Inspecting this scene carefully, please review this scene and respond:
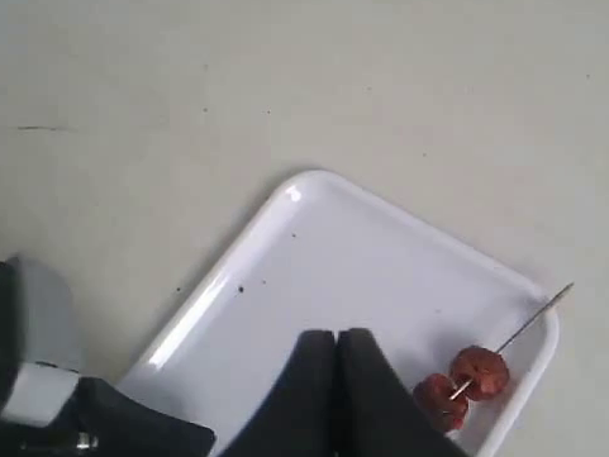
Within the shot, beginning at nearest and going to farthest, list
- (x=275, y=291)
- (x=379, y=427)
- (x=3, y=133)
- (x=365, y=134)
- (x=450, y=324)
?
(x=379, y=427), (x=450, y=324), (x=275, y=291), (x=365, y=134), (x=3, y=133)

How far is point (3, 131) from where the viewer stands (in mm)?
523

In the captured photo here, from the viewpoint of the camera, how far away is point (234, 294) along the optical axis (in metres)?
0.40

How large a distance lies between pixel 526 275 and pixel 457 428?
9.5 cm

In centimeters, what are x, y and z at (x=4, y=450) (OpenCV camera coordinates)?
(-11.1, 8.2, 24.2)

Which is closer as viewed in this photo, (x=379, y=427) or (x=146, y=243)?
(x=379, y=427)

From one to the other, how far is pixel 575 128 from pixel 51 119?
1.301 feet

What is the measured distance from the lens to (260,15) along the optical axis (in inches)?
19.71

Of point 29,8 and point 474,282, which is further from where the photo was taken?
point 29,8

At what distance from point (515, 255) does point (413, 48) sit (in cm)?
17.4

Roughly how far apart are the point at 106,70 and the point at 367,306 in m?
0.31

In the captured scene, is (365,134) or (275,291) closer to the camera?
(275,291)

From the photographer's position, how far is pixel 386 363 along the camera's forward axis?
10.2 centimetres

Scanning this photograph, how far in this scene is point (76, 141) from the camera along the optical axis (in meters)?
0.50

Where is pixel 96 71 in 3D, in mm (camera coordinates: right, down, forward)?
(-172, -131, 524)

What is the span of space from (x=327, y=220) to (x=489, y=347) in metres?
0.13

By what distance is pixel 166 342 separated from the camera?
0.39 metres

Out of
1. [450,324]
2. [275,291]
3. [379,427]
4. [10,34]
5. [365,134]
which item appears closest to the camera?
[379,427]

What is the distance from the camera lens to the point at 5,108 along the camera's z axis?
0.53 metres

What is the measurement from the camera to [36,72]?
543 millimetres

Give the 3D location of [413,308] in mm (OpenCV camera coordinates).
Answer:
(64, 46, 364)

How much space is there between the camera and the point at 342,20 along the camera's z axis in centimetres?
47.5

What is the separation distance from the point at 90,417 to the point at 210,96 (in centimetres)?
27.9
